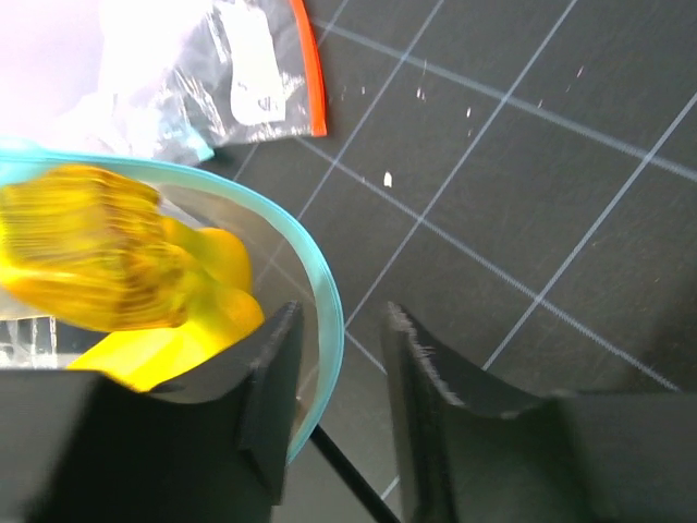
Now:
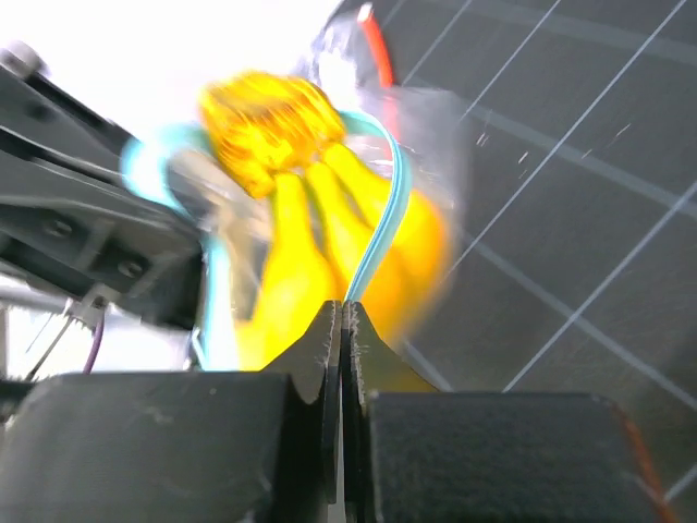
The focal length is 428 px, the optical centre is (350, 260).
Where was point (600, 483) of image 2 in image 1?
on the gripper
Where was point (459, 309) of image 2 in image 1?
[410, 300]
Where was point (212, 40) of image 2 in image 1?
out of view
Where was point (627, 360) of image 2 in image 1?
[602, 345]
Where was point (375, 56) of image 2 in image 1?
[288, 5]
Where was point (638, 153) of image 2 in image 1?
[597, 100]
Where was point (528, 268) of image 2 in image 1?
[484, 246]
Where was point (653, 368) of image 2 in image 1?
[632, 353]
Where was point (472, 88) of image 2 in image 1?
[402, 36]
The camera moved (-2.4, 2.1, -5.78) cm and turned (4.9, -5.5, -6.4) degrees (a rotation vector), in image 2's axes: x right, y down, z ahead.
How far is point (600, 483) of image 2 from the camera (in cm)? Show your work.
Same point in image 1: it moves with the camera, so can't triangulate
Depth ≈ 3.0 cm
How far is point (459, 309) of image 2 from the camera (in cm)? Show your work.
Same point in image 1: (410, 300)
Lens distortion: small
Without the rotation = (410, 300) rotated by (-4.9, 5.5, 6.4) degrees = (446, 347)
Disparity in y = 347 − 309 = 38 px
Pixels from centre = 347 − 260 = 87 px
Depth = (focal length × move down − pixels from centre × move ahead) ÷ disparity = (428 × 2.1 − 87 × (-5.78)) ÷ 38 = (898.8 − (-502.86)) ÷ 38 = 1401.66 ÷ 38 = 36.9 cm
